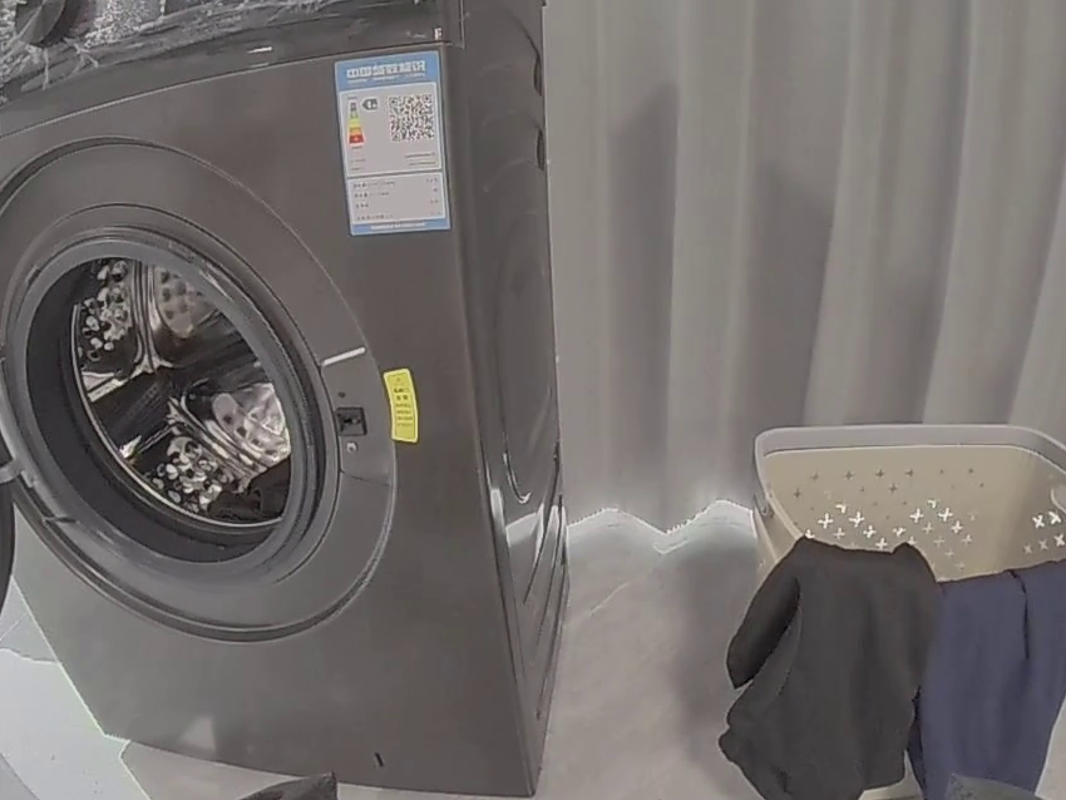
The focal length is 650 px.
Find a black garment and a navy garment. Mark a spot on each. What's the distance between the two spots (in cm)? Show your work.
Black garment: pixel (828, 655), depth ≈ 48.7 cm
Navy garment: pixel (1012, 635), depth ≈ 49.3 cm
Difference across the image ≈ 16.9 cm
Depth difference = 49.3 - 48.7 = 0.6 cm
Distance = sqrt(difference across the image^2 + depth difference^2) = sqrt(16.9^2 + 0.6^2) = 16.9 cm
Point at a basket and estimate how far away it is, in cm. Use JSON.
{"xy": [987, 500], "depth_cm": 74.7}
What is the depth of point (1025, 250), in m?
0.91
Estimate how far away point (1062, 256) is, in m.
0.90
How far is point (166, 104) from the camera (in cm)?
34.3
